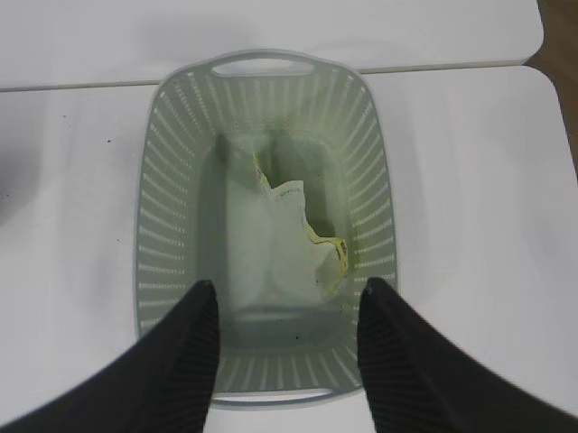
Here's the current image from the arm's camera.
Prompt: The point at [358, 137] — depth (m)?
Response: ~0.309m

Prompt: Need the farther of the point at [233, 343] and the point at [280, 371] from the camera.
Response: the point at [233, 343]

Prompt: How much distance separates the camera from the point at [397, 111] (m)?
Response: ~0.381m

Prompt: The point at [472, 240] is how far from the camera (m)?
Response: ~0.355m

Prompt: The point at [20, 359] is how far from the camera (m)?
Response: ~0.328m

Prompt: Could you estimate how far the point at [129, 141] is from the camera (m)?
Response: ~0.371m

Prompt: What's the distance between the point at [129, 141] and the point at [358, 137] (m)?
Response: ~0.192m

